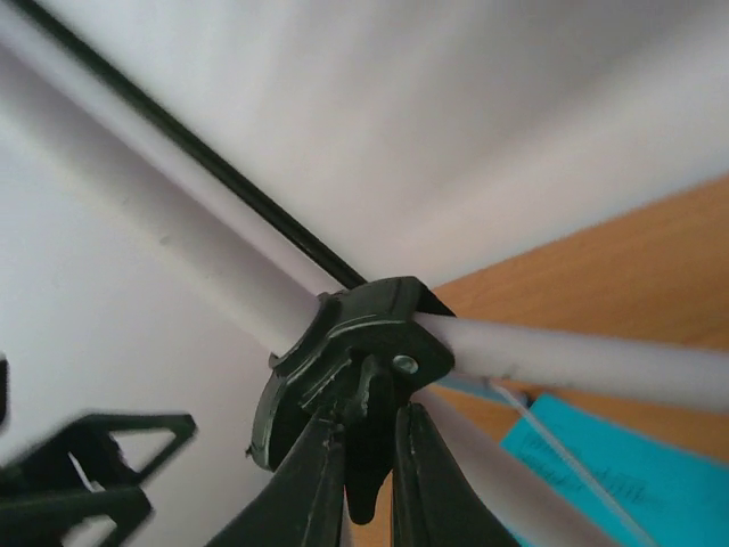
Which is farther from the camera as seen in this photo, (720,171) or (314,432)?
(720,171)

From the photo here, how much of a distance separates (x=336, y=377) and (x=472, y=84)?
1.421ft

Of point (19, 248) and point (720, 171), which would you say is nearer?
point (720, 171)

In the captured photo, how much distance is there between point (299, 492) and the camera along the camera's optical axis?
0.061 meters

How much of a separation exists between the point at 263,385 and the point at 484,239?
1.439ft

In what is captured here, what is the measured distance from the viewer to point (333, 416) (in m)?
0.088

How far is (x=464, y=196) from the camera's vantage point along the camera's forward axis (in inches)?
23.21

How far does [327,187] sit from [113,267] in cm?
36.1

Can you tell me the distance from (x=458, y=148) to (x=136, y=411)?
1.938 feet

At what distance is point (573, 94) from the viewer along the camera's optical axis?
0.426m

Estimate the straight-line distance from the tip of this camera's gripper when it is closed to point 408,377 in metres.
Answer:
0.023

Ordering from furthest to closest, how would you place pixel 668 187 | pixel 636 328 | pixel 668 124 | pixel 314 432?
pixel 668 187 → pixel 668 124 → pixel 636 328 → pixel 314 432

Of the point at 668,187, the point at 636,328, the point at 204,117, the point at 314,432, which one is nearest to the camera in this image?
the point at 314,432

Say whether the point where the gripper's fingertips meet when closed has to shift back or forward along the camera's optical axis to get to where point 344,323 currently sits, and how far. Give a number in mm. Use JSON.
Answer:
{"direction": "forward", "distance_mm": 23}

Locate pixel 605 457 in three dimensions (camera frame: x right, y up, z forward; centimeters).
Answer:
(16.9, -13.0, 30.9)

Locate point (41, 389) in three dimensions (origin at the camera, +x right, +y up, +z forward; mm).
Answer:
(-448, -164, 612)

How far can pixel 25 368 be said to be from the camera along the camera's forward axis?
1.997ft

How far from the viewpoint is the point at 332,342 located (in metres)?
0.118

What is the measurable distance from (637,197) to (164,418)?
0.493 m

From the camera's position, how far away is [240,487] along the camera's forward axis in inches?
27.58

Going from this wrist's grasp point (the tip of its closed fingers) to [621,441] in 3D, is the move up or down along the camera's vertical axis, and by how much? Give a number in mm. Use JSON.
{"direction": "down", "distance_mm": 86}

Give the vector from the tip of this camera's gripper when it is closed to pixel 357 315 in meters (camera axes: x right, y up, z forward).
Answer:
(-0.003, 0.021, 0.023)

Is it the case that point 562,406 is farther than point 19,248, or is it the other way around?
point 19,248

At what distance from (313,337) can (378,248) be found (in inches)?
25.80

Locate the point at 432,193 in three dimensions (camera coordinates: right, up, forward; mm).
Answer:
(94, 107, 613)

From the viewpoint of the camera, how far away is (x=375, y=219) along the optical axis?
0.717m

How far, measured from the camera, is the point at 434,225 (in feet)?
2.158
